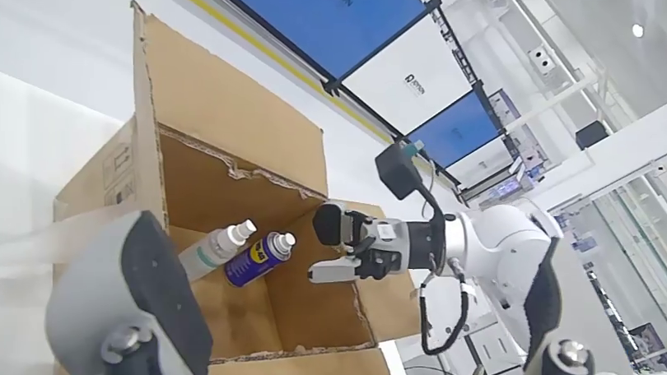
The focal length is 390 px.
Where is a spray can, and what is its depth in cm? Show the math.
Position in the image: (268, 251)
Edges: (227, 277), (294, 237)
Span in the image = sqrt((294 - 227)**2 + (277 - 237)**2) = 78 px
Real span ~ 11.3 cm
Depth = focal length * real span / span in the image = 390 * 11.3 / 78 = 56.5 cm
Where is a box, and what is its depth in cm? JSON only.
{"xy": [209, 151], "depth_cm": 42.8}
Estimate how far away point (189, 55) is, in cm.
43.1
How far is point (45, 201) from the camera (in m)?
0.42
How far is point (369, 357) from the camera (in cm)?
47.5
